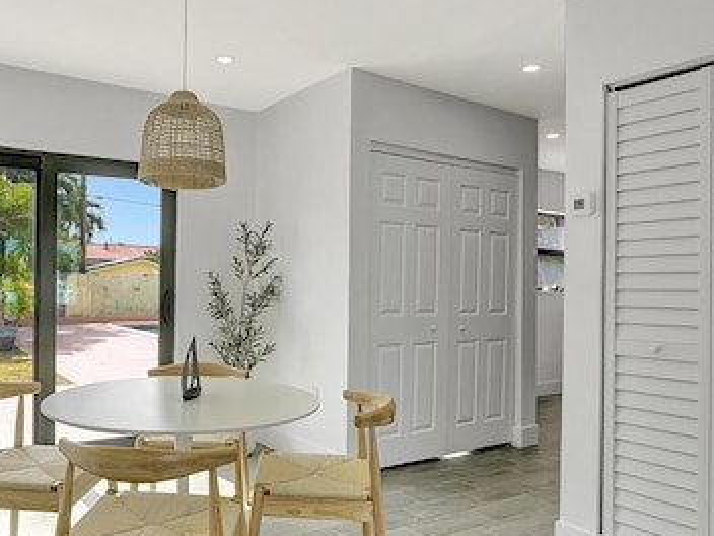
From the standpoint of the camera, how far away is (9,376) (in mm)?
3459

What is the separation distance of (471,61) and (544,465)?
268 cm

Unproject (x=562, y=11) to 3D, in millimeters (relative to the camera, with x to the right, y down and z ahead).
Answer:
(948, -1224, 3164)

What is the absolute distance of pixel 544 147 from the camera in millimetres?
6095

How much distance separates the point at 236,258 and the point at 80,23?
1974 millimetres

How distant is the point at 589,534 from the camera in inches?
111

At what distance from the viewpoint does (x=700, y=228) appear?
2.60 meters

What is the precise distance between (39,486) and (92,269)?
2.16 m

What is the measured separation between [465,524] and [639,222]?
1.66 m

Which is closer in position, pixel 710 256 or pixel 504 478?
pixel 710 256

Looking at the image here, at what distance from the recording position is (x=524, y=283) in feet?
15.9

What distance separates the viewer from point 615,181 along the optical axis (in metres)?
2.83

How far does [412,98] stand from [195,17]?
5.54ft

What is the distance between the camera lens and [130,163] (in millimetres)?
3994

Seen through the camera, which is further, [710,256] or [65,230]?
[65,230]

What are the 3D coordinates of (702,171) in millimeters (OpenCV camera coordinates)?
(1280, -360, 2595)

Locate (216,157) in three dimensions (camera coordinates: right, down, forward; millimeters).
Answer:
(-593, -460, 2446)

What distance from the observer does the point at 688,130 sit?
2648 millimetres

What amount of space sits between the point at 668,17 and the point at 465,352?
244 cm

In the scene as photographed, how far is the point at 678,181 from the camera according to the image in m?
2.66

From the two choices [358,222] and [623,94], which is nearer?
[623,94]
